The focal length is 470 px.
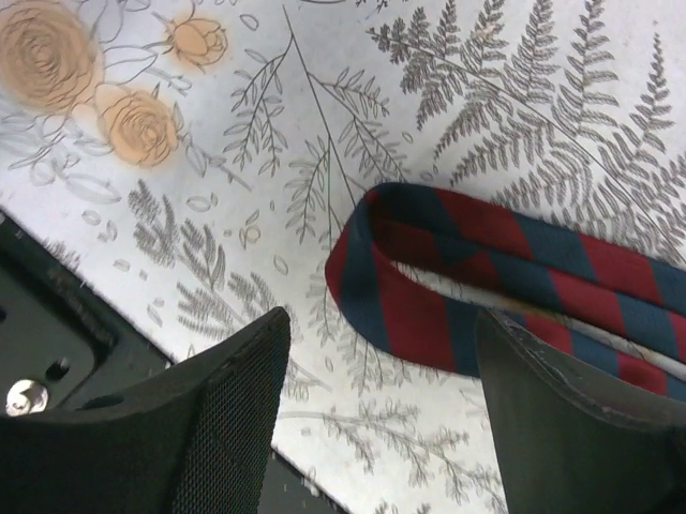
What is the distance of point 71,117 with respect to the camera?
0.600 ft

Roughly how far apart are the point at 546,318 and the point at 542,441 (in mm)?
113

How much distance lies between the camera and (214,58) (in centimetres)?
17.6

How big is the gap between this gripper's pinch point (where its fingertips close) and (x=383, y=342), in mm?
36

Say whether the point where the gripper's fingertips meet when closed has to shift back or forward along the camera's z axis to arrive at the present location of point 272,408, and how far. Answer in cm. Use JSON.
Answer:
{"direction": "back", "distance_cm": 2.1}

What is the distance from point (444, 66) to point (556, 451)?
0.470 feet

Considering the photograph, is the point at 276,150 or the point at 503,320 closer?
the point at 503,320

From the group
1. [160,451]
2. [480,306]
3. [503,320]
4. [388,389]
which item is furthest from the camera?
[388,389]

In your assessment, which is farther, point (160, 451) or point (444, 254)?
point (444, 254)

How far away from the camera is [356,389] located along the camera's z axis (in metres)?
0.200

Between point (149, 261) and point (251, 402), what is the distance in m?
0.106

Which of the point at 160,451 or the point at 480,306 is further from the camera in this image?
the point at 480,306

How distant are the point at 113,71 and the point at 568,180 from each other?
179 millimetres

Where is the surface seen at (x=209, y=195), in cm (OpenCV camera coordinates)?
(-5.1, -2.4, 18.6)

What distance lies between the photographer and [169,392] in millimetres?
82

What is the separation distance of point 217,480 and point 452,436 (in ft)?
0.464

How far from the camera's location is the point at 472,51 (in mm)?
171

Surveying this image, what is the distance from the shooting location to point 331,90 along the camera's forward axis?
17.7 centimetres

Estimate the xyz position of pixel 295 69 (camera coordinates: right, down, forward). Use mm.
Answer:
(-17, -70, 176)

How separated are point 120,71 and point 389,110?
0.100 m

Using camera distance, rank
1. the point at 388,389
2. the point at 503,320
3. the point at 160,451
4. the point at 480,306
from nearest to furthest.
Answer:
1. the point at 160,451
2. the point at 503,320
3. the point at 480,306
4. the point at 388,389

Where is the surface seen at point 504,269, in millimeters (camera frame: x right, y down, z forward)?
(65, 5, 181)

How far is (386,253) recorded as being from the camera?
18.2 centimetres

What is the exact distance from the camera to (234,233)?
0.620 feet

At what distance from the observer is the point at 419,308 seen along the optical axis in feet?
0.559

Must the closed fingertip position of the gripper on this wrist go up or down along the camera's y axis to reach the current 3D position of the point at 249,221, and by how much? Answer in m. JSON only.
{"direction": "up", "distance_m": 0.034}

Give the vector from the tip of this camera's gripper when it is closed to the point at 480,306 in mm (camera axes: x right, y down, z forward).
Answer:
(39, -1, 22)
